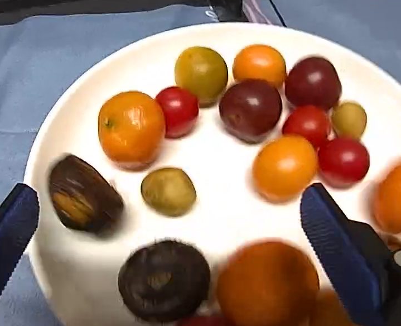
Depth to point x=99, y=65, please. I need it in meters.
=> 0.217 m
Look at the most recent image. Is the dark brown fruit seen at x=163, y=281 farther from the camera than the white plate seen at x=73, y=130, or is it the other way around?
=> The white plate
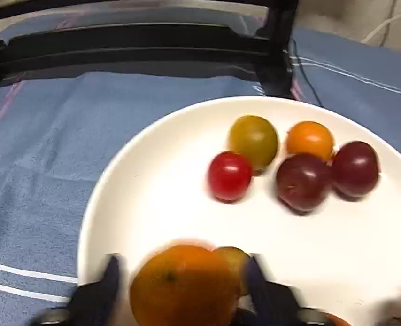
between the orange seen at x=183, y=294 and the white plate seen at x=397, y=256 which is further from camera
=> The white plate
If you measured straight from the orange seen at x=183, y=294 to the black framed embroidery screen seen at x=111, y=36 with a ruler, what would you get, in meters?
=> 0.263 m
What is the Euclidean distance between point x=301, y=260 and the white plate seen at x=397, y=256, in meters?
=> 0.084 m
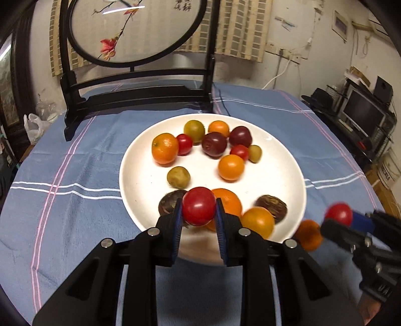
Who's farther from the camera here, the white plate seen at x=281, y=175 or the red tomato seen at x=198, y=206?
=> The white plate
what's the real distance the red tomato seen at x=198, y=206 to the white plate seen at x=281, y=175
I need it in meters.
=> 0.175 m
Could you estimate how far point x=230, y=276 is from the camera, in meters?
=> 0.129 m
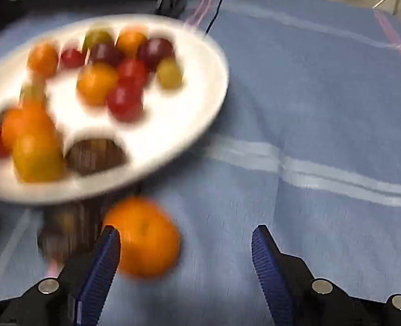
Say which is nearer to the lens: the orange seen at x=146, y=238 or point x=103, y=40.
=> The orange seen at x=146, y=238
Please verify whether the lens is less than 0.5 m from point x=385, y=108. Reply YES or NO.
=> YES
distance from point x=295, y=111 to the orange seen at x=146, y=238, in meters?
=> 0.181 m
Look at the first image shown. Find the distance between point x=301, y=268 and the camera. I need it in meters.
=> 0.138 m
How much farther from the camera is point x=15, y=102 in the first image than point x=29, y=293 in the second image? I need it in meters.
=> 0.102 m
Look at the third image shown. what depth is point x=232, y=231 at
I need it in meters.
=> 0.080 m
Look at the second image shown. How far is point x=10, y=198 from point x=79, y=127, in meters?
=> 0.087 m
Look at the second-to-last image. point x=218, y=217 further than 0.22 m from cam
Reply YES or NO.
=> NO
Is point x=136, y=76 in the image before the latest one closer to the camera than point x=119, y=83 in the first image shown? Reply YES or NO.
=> NO
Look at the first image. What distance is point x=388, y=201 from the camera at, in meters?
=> 0.167 m
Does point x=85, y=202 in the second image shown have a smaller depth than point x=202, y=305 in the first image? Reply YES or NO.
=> NO
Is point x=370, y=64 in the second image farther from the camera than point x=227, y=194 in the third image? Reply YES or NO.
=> YES
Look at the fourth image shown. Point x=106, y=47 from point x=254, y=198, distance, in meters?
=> 0.194 m
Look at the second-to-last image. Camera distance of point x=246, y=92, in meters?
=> 0.502 m
